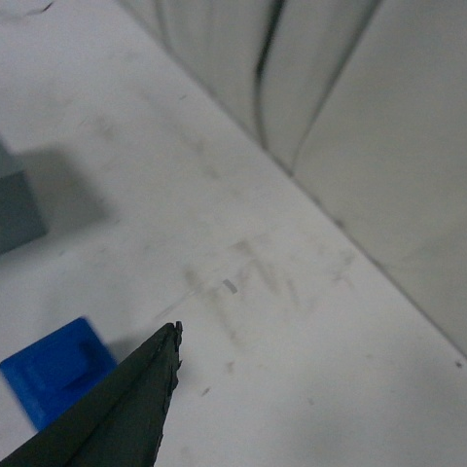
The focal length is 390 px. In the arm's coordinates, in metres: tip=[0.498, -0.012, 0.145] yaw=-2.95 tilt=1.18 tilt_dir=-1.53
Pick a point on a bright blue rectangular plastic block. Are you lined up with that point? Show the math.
Bright blue rectangular plastic block: at (52, 374)
Spot straight below the gripper: (190, 444)
Error right in the picture ~ -0.082 m
Error up in the picture ~ 0.014 m
Picture right, in the arm's axes = (cos(yaw), sin(yaw)) = (cos(-2.95), sin(-2.95)) = (-0.982, -0.190)
Picture up, in the arm's axes = (-sin(yaw), cos(yaw)) = (0.190, -0.982)
Move = error right * picture right + error up * picture up = -0.082 * (-0.982, -0.190) + 0.014 * (0.190, -0.982) = (0.083, 0.002) m
New position = tip + move = (0.498, -0.012) + (0.083, 0.002) = (0.581, -0.010) m
Distance to move = sqrt(0.083**2 + 0.002**2) = 0.083 m
Lined up (within 0.02 m)? 0.083 >= 0.02, so no
